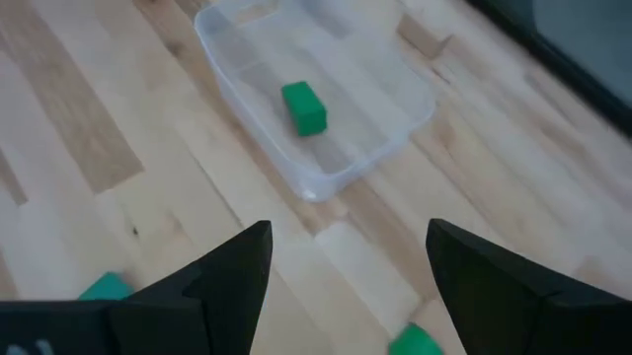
hey, in this photo is the wood block at [422, 31] on the left or right side of the cube at [308, 112]?
right
In terms of width, is the cube at [308, 112] larger than 2 cm? (yes/no)
yes
On screen, must the wood block at [422, 31] move down or up to reach the cube at [308, 112]?
down
